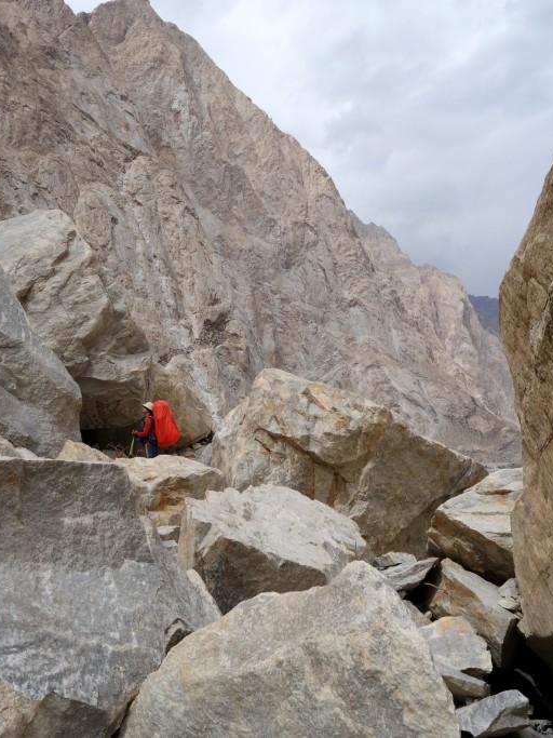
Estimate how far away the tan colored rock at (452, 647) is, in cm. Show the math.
Edge pixels: (448, 616), (479, 677)
True span ≈ 33.6 cm
Span in pixels = √((479 − 448)² + (677 − 616)²) = 68 px
Focal length ≈ 790 px
Depth = focal length × true span ÷ span in pixels = 790 × 33.6 ÷ 68 = 390.4 cm
